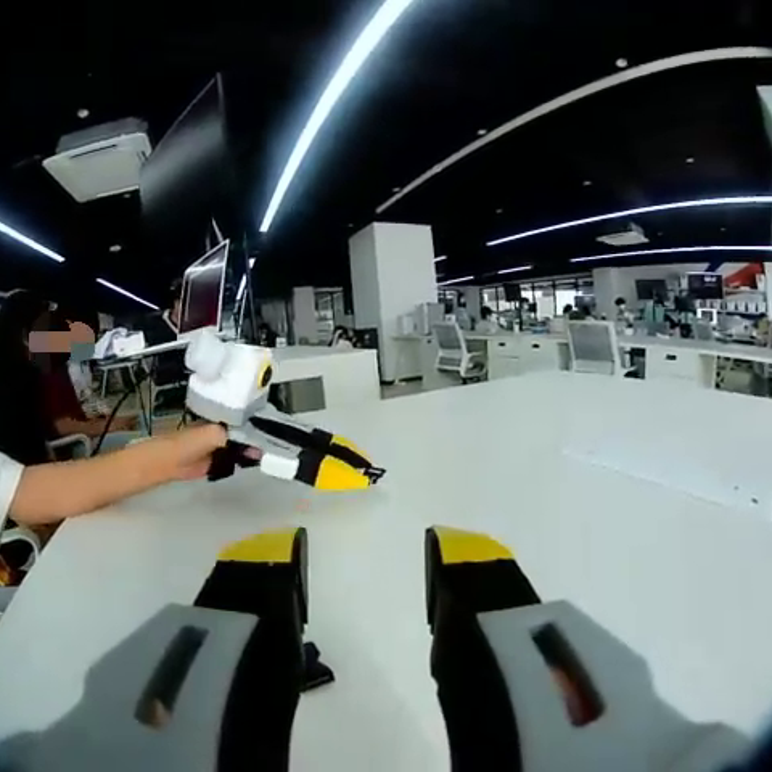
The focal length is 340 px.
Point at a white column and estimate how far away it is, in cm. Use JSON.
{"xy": [390, 253], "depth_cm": 533.2}
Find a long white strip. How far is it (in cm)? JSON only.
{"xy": [500, 132], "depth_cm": 233.0}
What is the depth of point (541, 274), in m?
4.871
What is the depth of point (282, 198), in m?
3.778
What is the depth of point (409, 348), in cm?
533.9
